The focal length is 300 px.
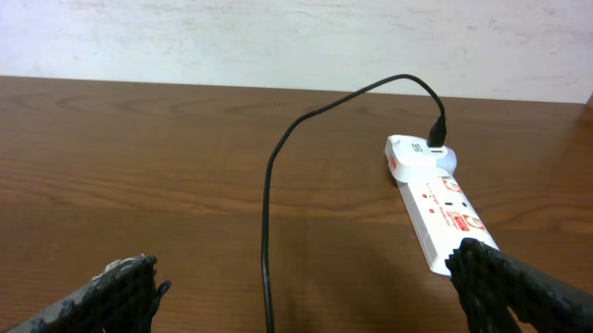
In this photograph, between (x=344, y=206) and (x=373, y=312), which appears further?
(x=344, y=206)

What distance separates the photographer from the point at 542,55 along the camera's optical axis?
539mm

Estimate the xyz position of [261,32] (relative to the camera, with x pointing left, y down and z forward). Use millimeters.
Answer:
(58, -239, 542)

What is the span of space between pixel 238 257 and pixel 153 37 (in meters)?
0.475

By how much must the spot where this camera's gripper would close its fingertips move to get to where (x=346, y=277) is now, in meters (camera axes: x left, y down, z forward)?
(-0.047, 0.064, 0.169)

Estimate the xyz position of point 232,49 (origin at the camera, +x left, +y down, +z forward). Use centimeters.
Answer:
(11.5, -21.7, 56.1)

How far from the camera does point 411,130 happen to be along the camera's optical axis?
0.472 meters

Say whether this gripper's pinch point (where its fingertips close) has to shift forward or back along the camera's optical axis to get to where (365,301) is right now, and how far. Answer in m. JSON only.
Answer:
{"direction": "forward", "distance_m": 0.150}

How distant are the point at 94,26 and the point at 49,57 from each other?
12.9 cm

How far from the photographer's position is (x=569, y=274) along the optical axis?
0.272 meters

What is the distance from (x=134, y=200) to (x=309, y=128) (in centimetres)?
26.4

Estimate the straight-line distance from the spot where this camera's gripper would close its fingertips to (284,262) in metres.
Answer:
0.188

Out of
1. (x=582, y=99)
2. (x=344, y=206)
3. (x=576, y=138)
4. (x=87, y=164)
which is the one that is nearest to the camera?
(x=344, y=206)

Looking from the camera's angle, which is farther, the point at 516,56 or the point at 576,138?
the point at 516,56

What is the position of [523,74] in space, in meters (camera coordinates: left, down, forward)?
(-0.432, -0.171, 0.559)

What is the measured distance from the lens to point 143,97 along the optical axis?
54.9 cm

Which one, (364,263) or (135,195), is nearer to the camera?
(364,263)

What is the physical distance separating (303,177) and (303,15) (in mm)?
313

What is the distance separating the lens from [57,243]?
0.935 feet

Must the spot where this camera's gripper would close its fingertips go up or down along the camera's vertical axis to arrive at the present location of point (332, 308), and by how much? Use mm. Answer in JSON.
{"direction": "down", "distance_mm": 80}

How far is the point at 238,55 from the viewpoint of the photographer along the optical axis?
0.566 meters

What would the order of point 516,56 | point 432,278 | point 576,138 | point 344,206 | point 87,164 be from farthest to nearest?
point 516,56 > point 576,138 > point 87,164 > point 344,206 > point 432,278

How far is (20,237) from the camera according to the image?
290 millimetres

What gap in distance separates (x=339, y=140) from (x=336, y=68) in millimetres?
193

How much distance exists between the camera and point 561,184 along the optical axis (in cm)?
37.8

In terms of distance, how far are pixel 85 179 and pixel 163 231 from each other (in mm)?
145

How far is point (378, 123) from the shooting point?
0.490 metres
